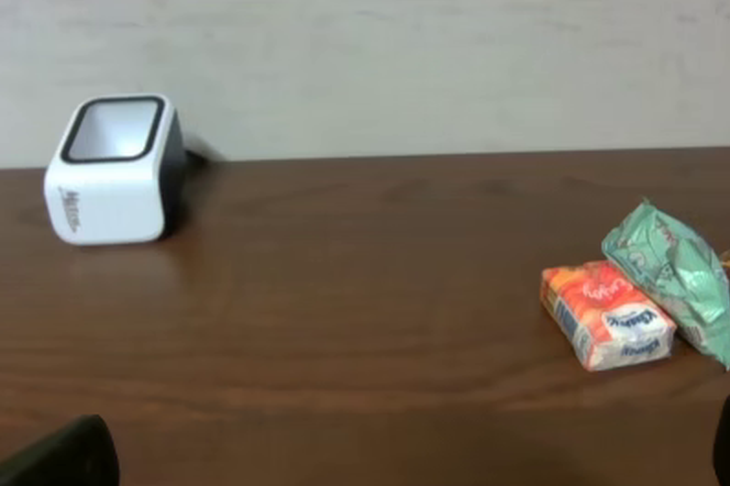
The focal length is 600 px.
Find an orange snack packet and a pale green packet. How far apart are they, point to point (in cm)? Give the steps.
Orange snack packet: pixel (617, 327), depth ≈ 34.0 cm
Pale green packet: pixel (653, 246), depth ≈ 37.6 cm
Difference in the image plane ≈ 5.9 cm
Depth difference = 37.6 - 34.0 = 3.6 cm
Straight-line distance = sqrt(difference in the image plane^2 + depth difference^2) = sqrt(5.9^2 + 3.6^2) = 6.9 cm
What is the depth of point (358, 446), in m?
0.304
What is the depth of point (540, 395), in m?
0.331
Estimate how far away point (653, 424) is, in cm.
31.1
